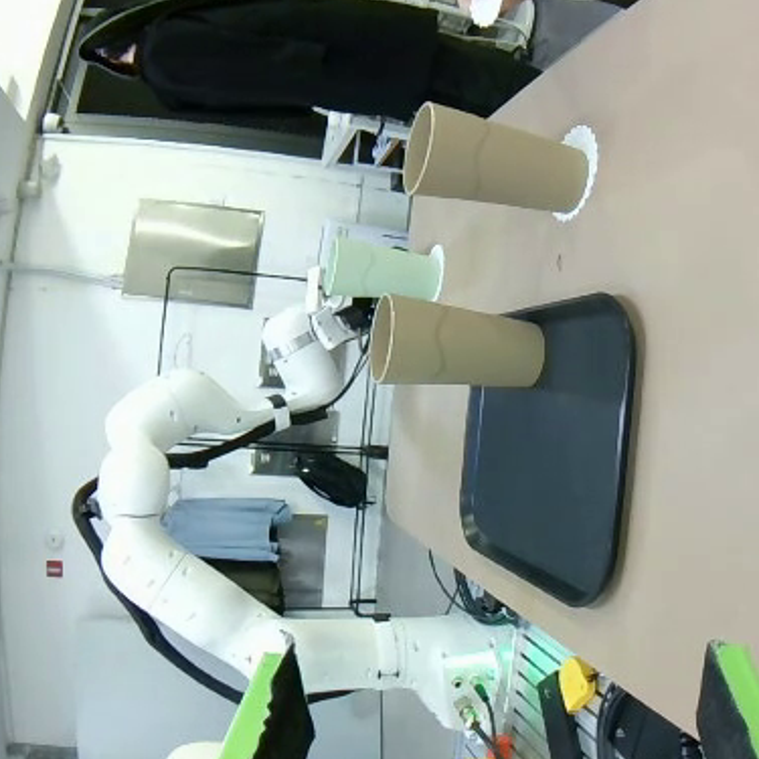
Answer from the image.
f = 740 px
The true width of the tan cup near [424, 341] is 70 mm.
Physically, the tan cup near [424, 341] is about 166 mm in length.
